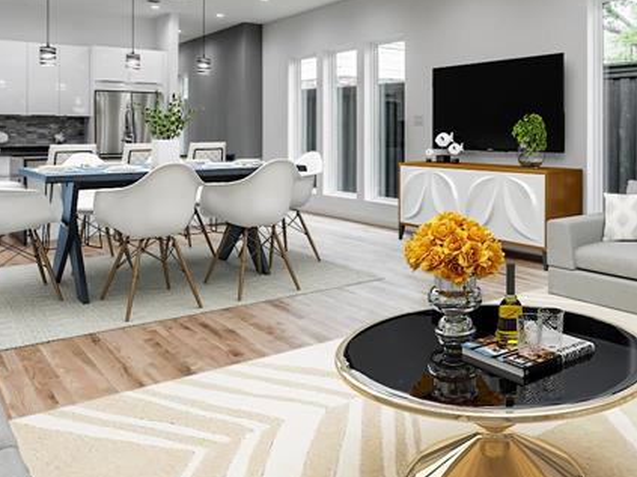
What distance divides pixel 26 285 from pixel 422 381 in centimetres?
409

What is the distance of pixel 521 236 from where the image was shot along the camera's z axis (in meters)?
5.55

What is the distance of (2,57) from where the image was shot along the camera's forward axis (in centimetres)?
900

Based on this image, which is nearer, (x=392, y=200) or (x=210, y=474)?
(x=210, y=474)

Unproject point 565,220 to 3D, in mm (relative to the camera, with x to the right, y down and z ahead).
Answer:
(1596, -112, 4215)

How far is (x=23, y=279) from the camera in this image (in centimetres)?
554

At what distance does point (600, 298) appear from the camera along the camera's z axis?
13.2 ft

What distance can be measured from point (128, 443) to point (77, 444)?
0.18 metres

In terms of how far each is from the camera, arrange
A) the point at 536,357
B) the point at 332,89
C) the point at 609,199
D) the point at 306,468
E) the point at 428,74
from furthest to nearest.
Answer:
the point at 332,89, the point at 428,74, the point at 609,199, the point at 306,468, the point at 536,357

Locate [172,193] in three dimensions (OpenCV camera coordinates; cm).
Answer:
(-84, -30, 435)

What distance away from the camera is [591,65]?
17.0 ft

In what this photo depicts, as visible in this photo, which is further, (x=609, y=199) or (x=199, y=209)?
(x=199, y=209)

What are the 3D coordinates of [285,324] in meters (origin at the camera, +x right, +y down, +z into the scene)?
(-0.15, 0.46, 4.10)

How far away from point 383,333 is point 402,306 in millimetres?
2031

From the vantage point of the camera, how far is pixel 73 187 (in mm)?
4644

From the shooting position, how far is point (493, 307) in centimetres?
261

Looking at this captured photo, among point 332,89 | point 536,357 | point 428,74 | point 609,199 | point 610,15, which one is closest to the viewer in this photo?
point 536,357

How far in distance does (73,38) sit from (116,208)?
6.35 metres

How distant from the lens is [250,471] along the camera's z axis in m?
2.42

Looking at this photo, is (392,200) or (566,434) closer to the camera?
(566,434)

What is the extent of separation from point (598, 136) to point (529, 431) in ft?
11.3

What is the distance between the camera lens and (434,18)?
6.90 meters

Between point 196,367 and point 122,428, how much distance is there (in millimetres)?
646
